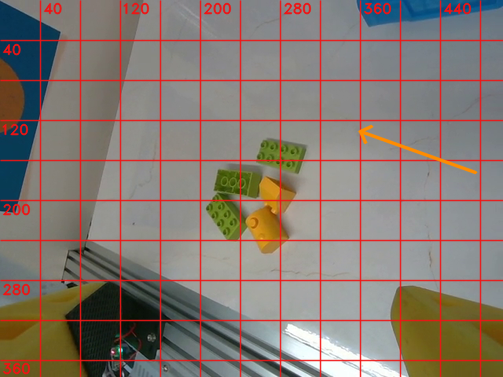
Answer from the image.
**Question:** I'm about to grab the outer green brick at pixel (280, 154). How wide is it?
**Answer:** Around 3.5cm.

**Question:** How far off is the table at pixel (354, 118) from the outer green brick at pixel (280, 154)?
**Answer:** Around 9.5cm.

